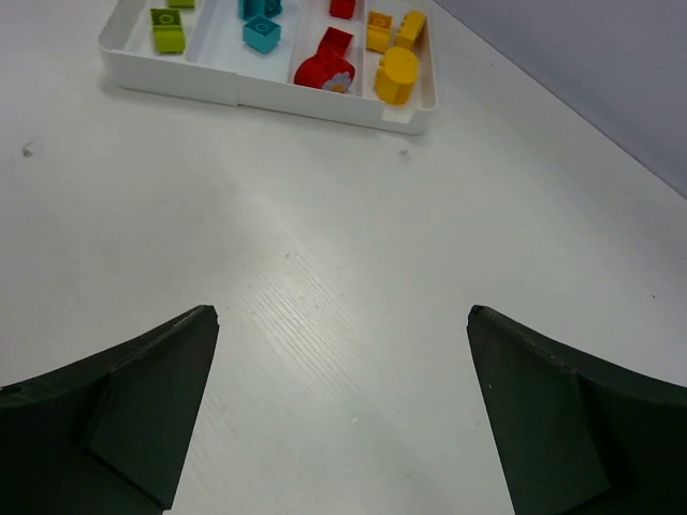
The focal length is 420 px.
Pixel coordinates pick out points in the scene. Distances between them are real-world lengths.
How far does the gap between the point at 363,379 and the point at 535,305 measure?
18.0 cm

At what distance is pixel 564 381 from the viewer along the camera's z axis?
0.08 metres

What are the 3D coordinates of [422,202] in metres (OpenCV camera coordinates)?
(0.083, -0.053, 0.423)

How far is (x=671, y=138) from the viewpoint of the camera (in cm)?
50.6

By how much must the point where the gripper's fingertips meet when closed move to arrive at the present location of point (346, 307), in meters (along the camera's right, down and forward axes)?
(0.005, 0.022, 0.204)

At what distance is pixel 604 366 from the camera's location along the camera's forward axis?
89mm

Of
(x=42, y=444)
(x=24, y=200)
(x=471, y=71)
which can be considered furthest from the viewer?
(x=471, y=71)

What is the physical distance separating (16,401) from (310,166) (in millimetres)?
370

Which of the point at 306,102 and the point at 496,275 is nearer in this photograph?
the point at 496,275

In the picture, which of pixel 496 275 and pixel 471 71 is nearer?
pixel 496 275

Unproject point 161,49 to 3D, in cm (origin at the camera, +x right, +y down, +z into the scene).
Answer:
(-19.2, -22.2, 45.0)

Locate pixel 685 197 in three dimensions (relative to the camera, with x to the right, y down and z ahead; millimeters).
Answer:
(424, -71, 513)

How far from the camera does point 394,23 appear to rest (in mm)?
563

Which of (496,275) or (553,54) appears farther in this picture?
(553,54)

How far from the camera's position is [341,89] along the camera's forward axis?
462 mm

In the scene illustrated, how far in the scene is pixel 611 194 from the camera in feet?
1.57

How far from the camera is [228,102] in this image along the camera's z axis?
0.44 m

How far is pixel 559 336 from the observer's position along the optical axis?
376mm

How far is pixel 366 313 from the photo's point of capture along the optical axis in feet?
1.16

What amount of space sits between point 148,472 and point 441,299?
30.5cm

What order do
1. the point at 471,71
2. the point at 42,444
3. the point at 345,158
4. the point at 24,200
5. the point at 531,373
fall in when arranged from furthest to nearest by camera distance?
the point at 471,71 > the point at 345,158 > the point at 24,200 > the point at 531,373 > the point at 42,444

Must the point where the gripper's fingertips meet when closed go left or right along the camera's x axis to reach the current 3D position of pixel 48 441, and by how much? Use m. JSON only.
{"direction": "left", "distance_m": 0.047}

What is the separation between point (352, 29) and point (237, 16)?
0.469 ft

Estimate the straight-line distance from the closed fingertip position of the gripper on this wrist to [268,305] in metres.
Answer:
0.20

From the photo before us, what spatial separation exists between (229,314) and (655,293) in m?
0.41

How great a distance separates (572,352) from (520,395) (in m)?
0.02

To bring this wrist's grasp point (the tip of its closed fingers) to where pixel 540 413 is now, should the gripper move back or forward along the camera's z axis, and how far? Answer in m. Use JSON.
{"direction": "back", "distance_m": 0.055}
